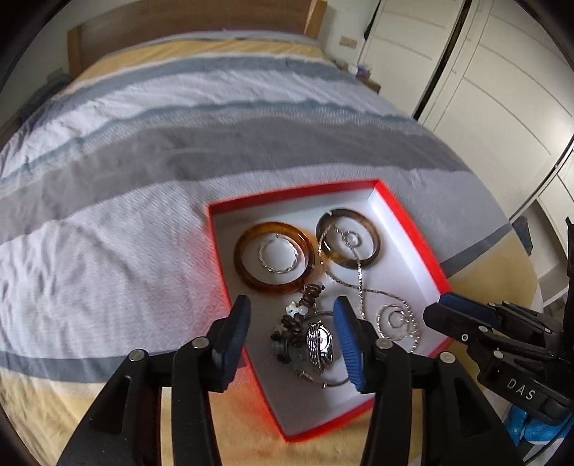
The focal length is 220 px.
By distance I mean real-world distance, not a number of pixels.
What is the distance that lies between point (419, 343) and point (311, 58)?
128.5 centimetres

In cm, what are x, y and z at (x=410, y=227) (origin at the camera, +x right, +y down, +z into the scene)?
(13.3, -1.9, 22.2)

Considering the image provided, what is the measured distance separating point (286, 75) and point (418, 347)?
0.784 metres

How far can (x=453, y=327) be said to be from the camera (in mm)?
110

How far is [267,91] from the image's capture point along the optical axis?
0.445m

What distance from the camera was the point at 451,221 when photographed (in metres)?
0.300

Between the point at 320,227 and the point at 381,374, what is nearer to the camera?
the point at 381,374

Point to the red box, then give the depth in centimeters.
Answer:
(409, 229), 22.5 centimeters

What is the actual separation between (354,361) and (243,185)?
0.721ft

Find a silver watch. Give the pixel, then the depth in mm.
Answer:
(320, 344), 169 mm

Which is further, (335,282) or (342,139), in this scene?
(342,139)

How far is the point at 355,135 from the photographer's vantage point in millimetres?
376

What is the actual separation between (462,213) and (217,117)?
1.597ft

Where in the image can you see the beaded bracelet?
(299, 318)

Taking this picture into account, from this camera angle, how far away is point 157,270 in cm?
17.1

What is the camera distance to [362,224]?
251 mm

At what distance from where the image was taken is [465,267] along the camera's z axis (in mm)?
251

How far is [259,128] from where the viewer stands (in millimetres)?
326

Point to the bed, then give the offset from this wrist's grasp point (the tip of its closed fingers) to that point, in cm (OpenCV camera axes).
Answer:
(144,161), offset (-20.0, -14.6, 10.5)

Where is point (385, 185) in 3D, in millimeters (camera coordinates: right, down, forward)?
(112, -71, 244)

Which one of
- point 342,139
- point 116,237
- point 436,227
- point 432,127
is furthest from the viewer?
point 432,127
